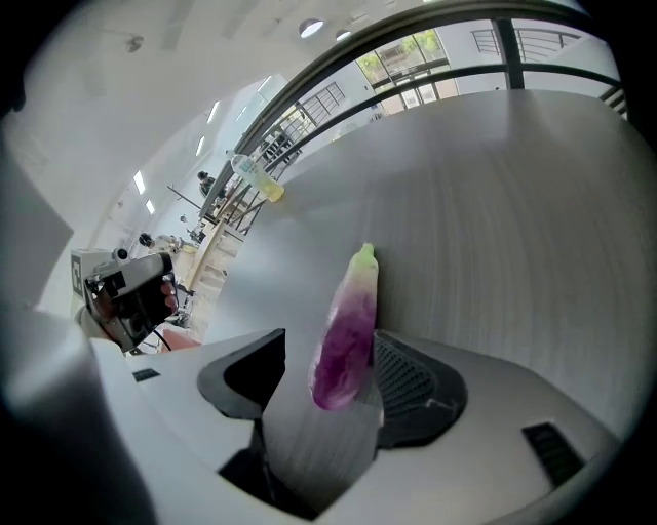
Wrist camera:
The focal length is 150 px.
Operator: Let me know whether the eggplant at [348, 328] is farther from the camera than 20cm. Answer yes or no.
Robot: no
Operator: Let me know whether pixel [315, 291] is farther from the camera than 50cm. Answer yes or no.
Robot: no
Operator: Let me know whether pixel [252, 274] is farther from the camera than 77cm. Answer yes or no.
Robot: no
